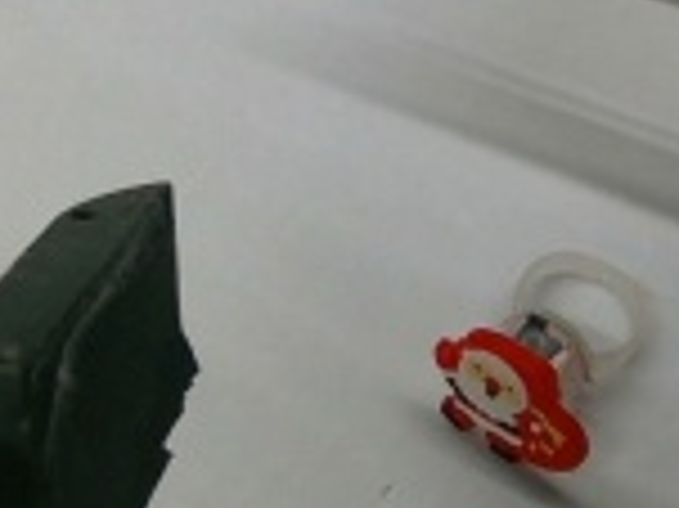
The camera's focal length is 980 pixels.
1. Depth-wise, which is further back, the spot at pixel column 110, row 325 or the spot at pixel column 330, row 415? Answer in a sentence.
I'd go with the spot at pixel column 330, row 415.
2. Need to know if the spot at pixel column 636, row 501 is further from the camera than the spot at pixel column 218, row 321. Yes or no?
no
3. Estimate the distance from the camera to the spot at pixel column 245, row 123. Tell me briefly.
18.0 cm, roughly.
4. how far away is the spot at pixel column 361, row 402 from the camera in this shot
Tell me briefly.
15.5 cm or so.
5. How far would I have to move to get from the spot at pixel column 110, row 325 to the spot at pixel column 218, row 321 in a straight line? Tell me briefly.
Roughly 8.7 cm.
